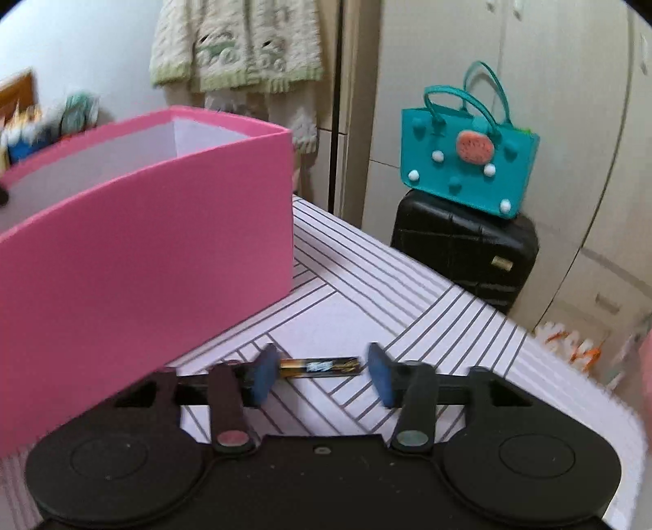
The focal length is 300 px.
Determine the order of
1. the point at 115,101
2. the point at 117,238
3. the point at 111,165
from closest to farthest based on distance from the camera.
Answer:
1. the point at 117,238
2. the point at 111,165
3. the point at 115,101

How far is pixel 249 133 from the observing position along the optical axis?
0.170 metres

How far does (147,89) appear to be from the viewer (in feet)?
3.465

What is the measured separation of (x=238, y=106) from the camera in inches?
48.31

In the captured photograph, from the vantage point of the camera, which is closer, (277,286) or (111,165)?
(277,286)

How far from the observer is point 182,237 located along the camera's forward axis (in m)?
0.126

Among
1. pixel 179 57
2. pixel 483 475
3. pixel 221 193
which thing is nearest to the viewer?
pixel 483 475

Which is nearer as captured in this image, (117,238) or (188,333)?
(117,238)

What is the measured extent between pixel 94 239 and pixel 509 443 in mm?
145

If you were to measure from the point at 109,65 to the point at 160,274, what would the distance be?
4.899 feet

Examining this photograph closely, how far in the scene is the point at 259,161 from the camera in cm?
13.4

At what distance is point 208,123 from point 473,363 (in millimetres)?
260

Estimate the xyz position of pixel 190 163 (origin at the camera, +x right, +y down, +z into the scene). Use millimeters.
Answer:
(-54, -49, 109)

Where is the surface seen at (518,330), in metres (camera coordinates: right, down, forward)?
(0.150, 0.036, 0.194)

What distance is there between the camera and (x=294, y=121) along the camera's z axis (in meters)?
1.049

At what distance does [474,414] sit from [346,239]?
21.8cm

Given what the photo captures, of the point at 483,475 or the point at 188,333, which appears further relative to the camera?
the point at 188,333

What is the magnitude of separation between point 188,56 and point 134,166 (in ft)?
2.246

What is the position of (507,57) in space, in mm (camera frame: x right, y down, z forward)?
(463, -562, 488)

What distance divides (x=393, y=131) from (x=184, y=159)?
0.860m

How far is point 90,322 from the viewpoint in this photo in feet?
0.353

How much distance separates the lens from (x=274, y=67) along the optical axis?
81.7cm

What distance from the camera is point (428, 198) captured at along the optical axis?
672 mm
